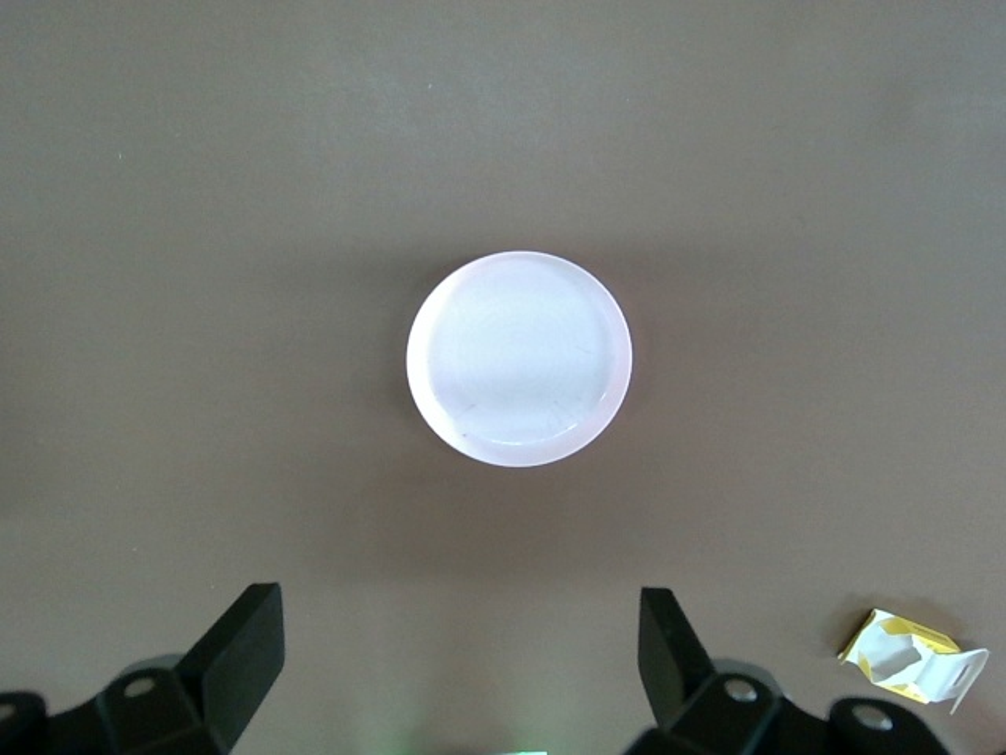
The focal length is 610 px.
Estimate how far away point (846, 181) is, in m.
0.479
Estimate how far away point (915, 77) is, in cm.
45.6
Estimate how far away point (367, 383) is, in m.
0.520
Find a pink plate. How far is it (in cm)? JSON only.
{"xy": [519, 359], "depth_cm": 51.4}
